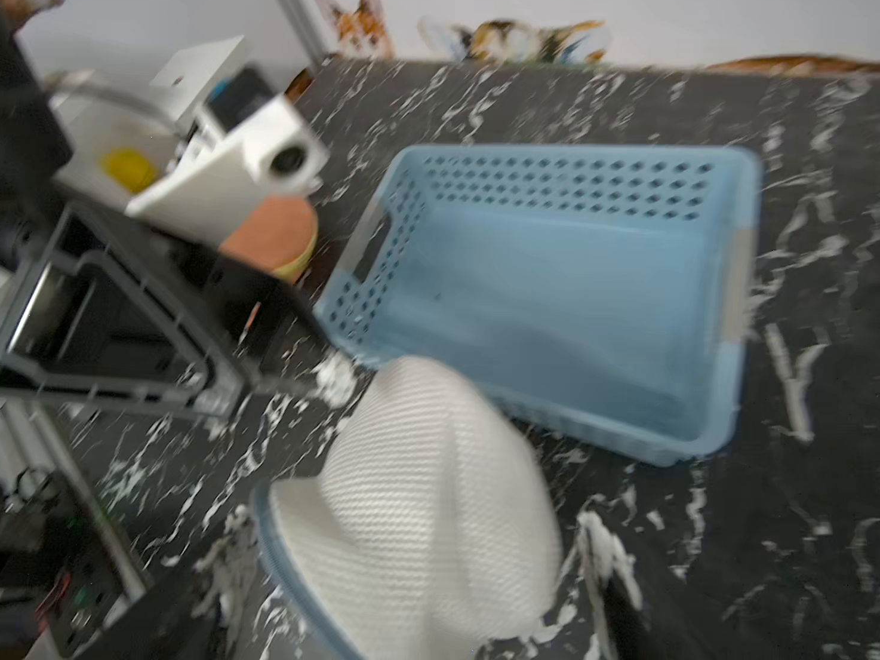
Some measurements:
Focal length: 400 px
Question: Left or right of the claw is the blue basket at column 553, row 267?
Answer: right

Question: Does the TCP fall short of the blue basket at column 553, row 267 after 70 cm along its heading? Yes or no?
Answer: No.

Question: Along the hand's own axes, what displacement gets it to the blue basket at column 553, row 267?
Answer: Right: 12.6 cm, down: 5.3 cm, forward: 29.9 cm.

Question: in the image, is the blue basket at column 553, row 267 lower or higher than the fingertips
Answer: Higher.

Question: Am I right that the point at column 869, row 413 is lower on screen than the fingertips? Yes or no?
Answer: No.

